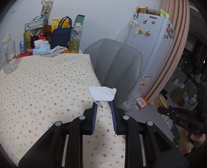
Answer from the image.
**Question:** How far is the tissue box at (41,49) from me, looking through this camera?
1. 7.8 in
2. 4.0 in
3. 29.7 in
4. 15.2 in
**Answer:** 4

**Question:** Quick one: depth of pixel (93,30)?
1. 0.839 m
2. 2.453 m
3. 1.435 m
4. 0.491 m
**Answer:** 1

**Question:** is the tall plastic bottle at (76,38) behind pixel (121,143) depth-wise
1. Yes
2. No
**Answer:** 1

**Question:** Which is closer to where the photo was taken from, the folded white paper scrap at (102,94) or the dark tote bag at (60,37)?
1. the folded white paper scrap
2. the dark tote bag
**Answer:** 1

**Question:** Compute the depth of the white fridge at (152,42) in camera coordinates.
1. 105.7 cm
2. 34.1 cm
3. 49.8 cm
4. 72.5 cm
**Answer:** 4

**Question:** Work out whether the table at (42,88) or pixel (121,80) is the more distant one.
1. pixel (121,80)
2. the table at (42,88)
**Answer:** 1

